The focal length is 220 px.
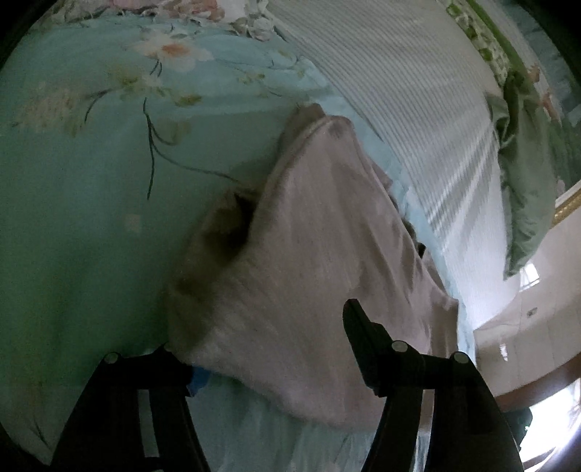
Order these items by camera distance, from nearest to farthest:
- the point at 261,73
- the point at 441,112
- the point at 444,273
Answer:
the point at 261,73
the point at 441,112
the point at 444,273

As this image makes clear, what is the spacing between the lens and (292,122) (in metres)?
0.211

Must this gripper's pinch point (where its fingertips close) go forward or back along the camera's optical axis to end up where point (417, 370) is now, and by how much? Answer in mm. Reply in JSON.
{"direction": "back", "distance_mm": 72}

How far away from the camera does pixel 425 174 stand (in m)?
0.408

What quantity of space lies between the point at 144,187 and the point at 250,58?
24.0 centimetres

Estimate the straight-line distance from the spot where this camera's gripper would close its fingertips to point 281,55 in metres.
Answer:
0.362

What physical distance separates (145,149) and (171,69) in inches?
3.77

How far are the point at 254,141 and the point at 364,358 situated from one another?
165 millimetres

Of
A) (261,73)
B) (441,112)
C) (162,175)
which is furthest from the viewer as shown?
(441,112)

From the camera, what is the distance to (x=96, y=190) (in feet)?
0.261

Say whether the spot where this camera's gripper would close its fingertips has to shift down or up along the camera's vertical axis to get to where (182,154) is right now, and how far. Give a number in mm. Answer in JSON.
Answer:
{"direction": "up", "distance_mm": 89}

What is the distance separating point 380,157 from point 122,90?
38.3cm

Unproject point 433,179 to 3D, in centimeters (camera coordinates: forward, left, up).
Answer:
(40.6, -32.6, 14.3)

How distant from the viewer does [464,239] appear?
459 mm

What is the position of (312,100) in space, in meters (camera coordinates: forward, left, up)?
(0.267, -0.037, 0.201)

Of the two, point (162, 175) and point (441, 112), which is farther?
point (441, 112)

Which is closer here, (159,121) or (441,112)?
(159,121)

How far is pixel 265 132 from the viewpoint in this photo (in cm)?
17.9

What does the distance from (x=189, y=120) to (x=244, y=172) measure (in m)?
0.057

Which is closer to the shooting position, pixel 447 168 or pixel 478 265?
pixel 447 168

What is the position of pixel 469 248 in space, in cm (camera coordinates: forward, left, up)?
(47.2, -51.3, -1.5)

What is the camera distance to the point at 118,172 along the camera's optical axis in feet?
0.295

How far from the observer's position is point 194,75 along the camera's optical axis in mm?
142

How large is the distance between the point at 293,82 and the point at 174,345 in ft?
1.055

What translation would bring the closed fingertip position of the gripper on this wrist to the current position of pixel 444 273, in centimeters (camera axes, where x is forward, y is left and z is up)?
(33.3, -40.2, -4.2)

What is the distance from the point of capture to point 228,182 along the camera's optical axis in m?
0.137

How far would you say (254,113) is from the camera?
0.178 metres
